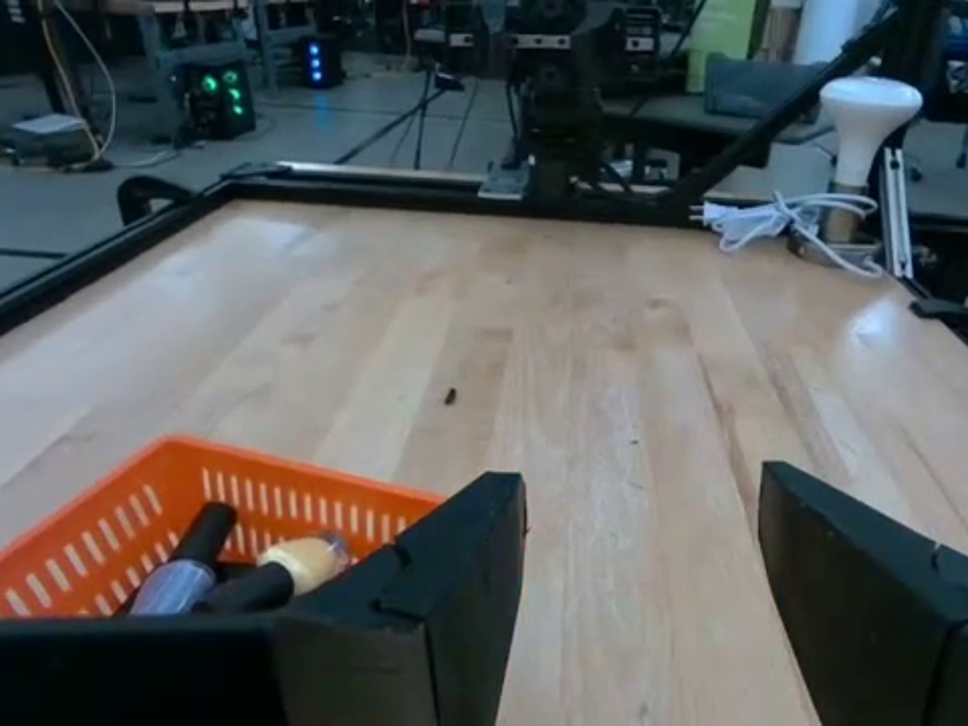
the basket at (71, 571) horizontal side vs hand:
Left.
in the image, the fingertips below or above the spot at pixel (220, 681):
Above.
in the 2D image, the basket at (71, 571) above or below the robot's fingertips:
Below.
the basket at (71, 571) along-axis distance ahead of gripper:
10 cm.
